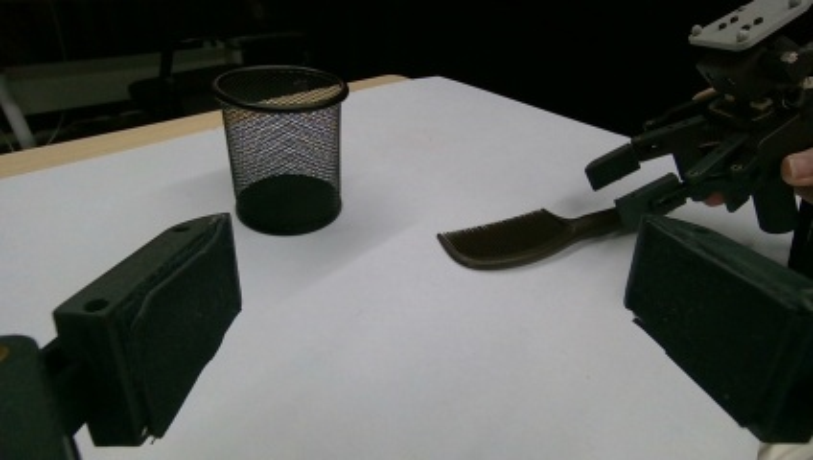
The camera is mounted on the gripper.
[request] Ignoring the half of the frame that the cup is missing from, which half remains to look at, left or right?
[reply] Left.
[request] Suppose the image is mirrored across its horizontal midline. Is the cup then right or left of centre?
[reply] Left.
